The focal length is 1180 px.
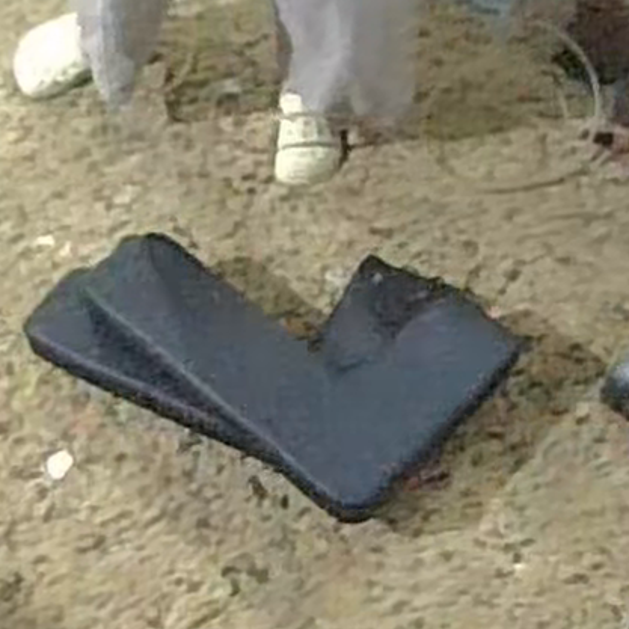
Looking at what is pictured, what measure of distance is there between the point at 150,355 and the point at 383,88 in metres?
0.526

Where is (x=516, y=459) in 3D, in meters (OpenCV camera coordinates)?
(0.292, 0.209, 1.688)

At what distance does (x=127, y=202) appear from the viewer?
6.367 feet

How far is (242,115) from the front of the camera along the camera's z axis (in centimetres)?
201.3

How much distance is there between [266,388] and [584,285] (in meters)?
0.525

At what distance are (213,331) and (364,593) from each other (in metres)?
0.435

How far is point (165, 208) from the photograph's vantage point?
1934mm

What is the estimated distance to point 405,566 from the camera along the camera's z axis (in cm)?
162.1

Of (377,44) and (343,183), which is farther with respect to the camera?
(343,183)

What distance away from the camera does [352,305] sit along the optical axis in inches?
71.38

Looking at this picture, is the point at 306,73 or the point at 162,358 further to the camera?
the point at 306,73

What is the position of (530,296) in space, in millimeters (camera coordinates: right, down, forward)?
(331, -28, 1803)

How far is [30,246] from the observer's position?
6.293ft

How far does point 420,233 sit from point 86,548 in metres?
0.708

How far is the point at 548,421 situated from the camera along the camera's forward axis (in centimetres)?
170.4

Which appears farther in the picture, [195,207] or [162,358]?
[195,207]

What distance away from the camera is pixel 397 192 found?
1946 millimetres

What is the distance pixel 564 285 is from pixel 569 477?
1.029 ft

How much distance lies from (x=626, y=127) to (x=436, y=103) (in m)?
0.327

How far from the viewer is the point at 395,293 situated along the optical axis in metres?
1.826

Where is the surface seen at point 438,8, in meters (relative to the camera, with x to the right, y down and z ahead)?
(0.208, -0.512, 1.999)
